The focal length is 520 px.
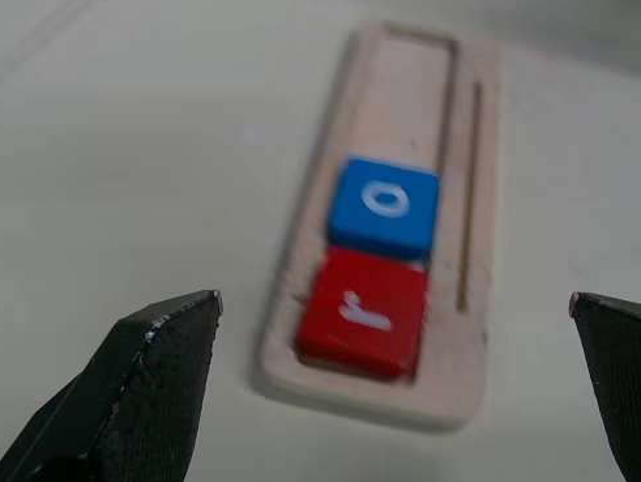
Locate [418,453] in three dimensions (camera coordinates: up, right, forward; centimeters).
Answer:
(-5.3, 2.4, 12.4)

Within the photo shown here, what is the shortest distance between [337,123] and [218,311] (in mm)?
111

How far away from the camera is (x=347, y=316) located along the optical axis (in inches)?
5.61

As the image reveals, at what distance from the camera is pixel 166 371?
0.248ft

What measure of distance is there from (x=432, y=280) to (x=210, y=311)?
0.258 ft

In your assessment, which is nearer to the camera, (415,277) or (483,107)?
(415,277)

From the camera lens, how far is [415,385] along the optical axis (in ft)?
0.442

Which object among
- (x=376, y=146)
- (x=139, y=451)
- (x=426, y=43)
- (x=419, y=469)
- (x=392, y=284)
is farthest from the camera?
(x=426, y=43)

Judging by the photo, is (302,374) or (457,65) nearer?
(302,374)

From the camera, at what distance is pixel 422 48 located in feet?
0.732

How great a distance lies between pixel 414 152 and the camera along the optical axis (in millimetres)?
188

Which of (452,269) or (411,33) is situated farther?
(411,33)

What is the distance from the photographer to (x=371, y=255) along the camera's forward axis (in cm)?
16.4

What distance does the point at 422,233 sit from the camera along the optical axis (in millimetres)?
164

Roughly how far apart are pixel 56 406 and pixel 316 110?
0.508 feet

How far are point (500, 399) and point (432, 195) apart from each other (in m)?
0.071

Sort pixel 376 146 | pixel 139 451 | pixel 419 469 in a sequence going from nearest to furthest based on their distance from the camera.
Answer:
pixel 139 451 → pixel 419 469 → pixel 376 146

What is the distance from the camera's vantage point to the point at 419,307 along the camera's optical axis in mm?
147

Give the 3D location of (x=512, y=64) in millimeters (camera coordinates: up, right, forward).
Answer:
(75, 82, 220)

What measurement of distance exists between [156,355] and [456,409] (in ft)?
0.284

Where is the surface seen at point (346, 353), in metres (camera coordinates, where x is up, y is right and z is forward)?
(-0.030, 0.007, 0.136)

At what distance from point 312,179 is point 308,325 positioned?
58mm

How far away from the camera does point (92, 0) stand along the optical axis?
23.4 centimetres
